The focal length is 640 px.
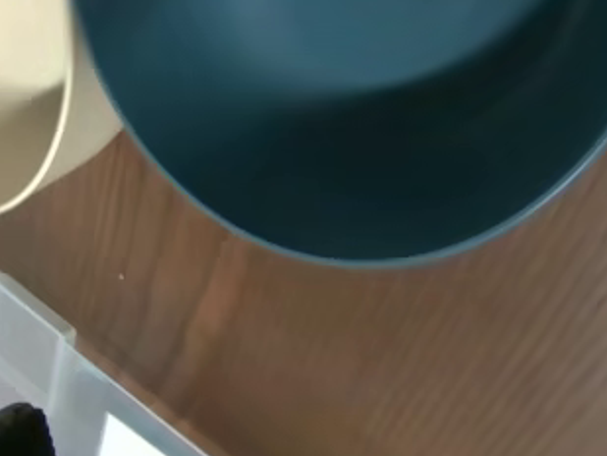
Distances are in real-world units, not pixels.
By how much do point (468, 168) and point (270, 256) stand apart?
11.4 cm

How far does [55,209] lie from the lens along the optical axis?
337 millimetres

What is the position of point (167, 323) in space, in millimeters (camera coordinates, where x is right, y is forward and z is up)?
(-67, 322, -48)

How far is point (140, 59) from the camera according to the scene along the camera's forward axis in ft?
0.690

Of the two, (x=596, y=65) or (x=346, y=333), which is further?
(x=346, y=333)

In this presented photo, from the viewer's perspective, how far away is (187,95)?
21.7cm

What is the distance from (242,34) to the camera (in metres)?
0.228

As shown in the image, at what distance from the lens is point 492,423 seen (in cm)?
24.5

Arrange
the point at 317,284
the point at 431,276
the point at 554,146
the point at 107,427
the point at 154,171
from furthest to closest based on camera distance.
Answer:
1. the point at 107,427
2. the point at 154,171
3. the point at 317,284
4. the point at 431,276
5. the point at 554,146

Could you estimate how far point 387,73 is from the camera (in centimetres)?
21.9

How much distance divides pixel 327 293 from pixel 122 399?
0.152 metres

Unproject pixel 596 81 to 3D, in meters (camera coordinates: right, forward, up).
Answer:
(0.073, 0.154, 0.036)

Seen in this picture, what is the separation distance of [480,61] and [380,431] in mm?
161

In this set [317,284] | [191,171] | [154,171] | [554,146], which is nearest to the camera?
[554,146]

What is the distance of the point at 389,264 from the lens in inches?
6.66

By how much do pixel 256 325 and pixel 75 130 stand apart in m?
0.117

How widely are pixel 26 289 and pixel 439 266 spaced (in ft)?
0.833

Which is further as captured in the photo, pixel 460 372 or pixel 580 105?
pixel 460 372

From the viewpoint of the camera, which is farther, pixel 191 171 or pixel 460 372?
pixel 460 372

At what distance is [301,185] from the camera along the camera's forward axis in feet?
0.679

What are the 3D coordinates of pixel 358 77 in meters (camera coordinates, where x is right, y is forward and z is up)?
(0.020, 0.224, 0.053)

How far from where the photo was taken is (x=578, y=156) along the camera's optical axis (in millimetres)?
141

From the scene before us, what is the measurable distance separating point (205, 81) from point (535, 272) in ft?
0.430
